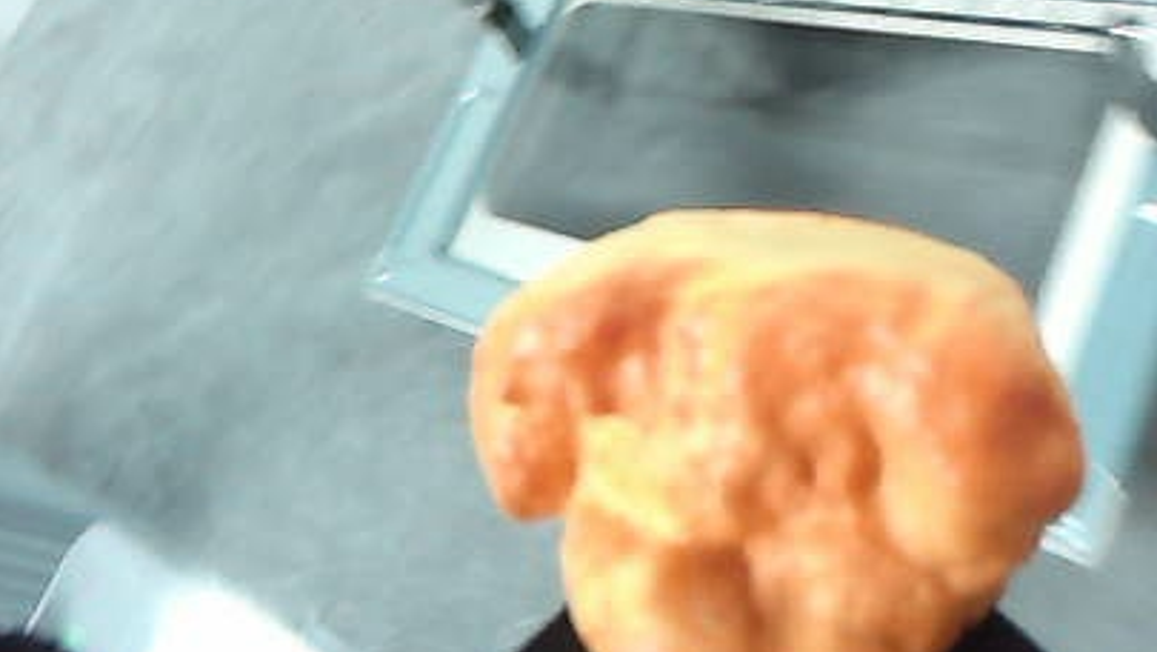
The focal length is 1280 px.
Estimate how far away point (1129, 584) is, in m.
0.33
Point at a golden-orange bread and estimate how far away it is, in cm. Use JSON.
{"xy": [795, 430], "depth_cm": 8.7}
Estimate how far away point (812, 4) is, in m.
0.44
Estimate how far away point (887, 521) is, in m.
0.09
